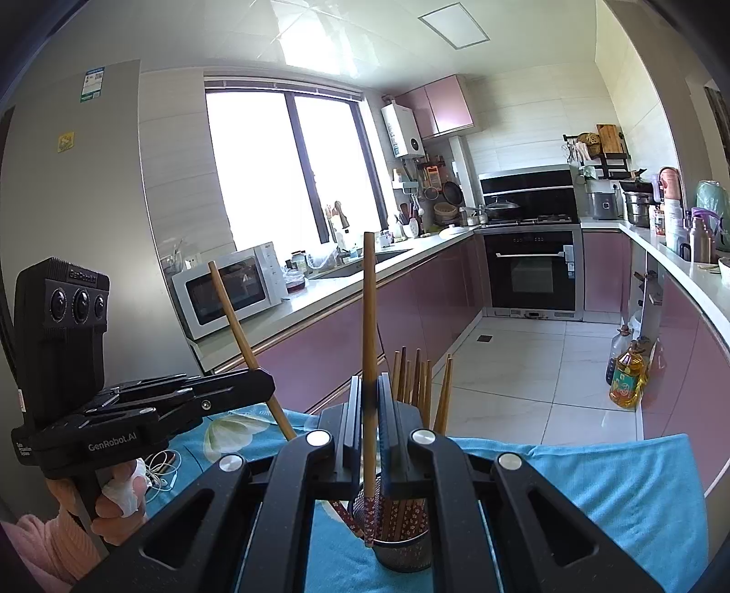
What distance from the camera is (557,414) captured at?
3.696ft

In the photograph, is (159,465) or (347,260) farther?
(347,260)

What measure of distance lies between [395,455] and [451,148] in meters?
2.99

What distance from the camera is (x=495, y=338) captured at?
1998 millimetres

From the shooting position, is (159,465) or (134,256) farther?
(134,256)

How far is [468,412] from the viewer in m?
1.38

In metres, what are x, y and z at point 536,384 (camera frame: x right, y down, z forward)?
(0.990, 0.398, 1.389)

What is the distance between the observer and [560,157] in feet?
5.78

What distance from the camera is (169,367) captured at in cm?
56.3

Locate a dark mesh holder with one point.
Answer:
(402, 557)

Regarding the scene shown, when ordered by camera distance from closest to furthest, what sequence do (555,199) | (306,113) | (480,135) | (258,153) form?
(258,153), (306,113), (555,199), (480,135)

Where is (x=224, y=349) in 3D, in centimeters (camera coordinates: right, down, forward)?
(-43.3, 10.1, 77.4)

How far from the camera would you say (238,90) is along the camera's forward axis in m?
1.24

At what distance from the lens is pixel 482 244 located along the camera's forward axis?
6.986 ft

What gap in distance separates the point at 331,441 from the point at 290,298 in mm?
1161

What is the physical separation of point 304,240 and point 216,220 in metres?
0.67

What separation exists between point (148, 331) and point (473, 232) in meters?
2.27

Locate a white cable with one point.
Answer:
(162, 465)

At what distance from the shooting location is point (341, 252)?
5.667 ft
